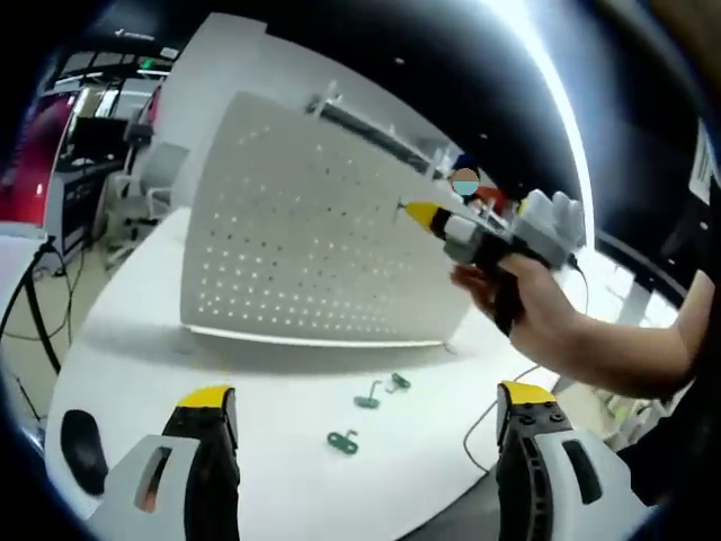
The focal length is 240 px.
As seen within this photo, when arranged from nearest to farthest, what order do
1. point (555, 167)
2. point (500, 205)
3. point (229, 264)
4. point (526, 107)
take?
point (229, 264), point (526, 107), point (555, 167), point (500, 205)

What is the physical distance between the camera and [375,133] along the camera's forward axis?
2.236 metres

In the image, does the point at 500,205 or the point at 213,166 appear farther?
the point at 500,205

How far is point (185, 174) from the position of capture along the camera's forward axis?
5.756ft

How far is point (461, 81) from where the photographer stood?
1.789 meters

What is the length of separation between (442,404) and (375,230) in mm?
371

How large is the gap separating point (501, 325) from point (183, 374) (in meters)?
0.406

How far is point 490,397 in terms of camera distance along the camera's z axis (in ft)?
1.650

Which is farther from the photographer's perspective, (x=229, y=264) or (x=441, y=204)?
(x=441, y=204)

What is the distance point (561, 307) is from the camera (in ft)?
0.494

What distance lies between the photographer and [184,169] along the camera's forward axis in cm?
172.4

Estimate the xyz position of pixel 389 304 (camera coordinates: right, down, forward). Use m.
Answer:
(0.053, 0.060, 0.499)

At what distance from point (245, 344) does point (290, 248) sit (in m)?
0.186

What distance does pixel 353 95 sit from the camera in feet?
7.427

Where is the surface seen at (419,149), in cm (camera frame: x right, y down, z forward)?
(77.5, -176.1, 293.2)

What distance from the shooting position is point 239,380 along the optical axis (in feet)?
0.960

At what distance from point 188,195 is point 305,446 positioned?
259.8 cm

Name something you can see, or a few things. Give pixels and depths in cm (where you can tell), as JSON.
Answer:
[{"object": "table", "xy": [135, 348]}, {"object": "perforated white board", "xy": [305, 237], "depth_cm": 34.6}]
